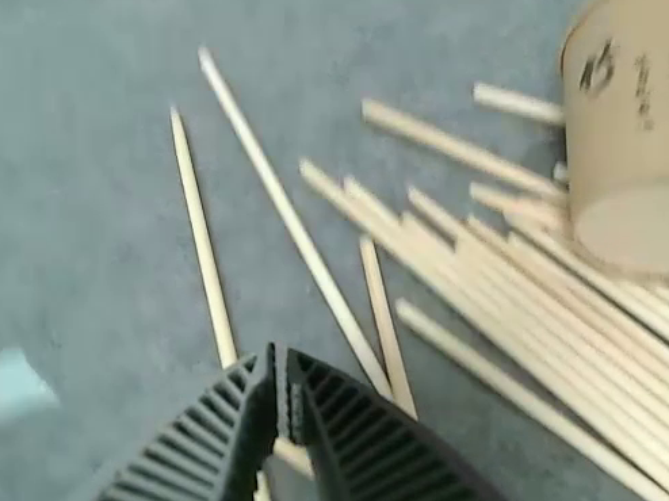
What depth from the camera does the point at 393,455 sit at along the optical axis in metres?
0.095

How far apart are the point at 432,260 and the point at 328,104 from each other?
0.256ft

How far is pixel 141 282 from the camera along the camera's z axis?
0.204 meters

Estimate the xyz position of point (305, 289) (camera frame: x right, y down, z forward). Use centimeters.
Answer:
(-1.0, 1.3, 20.2)

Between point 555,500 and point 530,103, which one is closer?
point 555,500

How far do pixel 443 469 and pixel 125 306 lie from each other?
0.139 meters

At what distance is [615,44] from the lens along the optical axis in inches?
7.08

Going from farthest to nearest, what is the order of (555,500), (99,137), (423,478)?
(99,137) > (555,500) > (423,478)

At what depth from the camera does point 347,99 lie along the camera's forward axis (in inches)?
9.43

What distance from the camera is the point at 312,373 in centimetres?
12.0

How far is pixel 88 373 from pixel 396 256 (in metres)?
0.105

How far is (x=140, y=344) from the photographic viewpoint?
0.634ft

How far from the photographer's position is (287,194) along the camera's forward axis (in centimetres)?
22.0

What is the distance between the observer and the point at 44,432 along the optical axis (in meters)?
0.180

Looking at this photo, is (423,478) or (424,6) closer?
(423,478)

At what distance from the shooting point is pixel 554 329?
188 mm

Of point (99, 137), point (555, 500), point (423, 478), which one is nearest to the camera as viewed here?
point (423, 478)

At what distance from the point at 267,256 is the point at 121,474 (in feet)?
0.403

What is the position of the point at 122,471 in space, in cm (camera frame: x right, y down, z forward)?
(-3.1, 3.3, 9.0)

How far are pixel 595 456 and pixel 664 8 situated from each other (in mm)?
125

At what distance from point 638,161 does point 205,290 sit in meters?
0.133

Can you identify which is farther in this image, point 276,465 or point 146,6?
point 146,6

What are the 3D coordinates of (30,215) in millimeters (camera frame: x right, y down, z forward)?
(-109, -12, 218)
